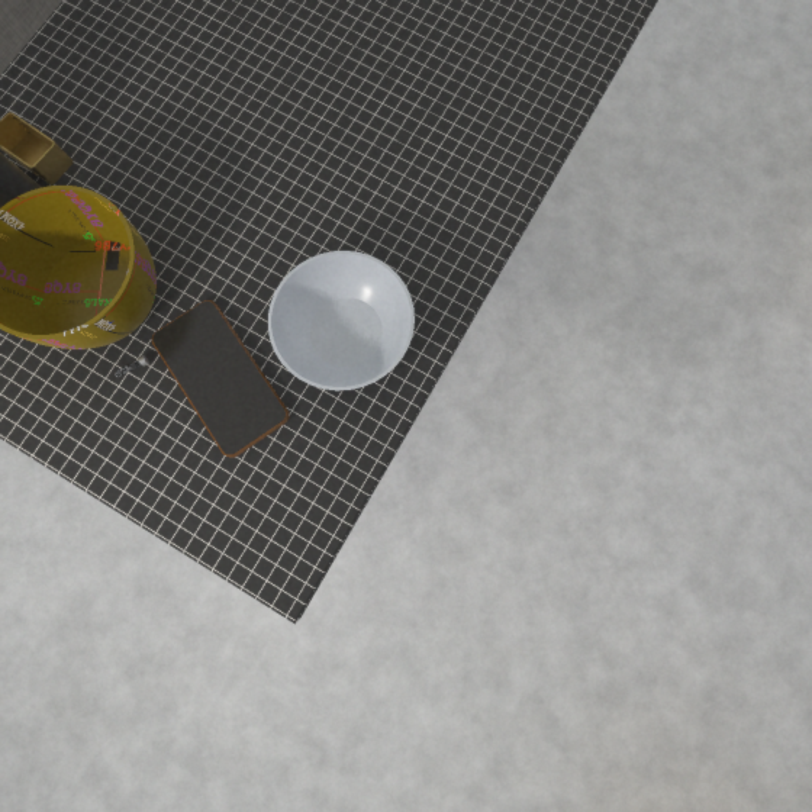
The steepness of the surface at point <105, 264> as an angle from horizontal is 0°.
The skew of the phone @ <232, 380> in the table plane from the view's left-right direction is 55°.
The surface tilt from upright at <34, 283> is 25°.
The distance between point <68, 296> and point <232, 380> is 192 millimeters.
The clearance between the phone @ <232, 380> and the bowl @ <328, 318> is 35 millimeters.
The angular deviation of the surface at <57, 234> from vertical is 18°.
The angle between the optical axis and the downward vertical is 10°.
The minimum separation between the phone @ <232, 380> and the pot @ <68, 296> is 15 millimeters.
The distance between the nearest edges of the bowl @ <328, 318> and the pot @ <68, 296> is 115 millimeters.
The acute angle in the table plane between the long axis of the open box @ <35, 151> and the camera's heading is 52°.
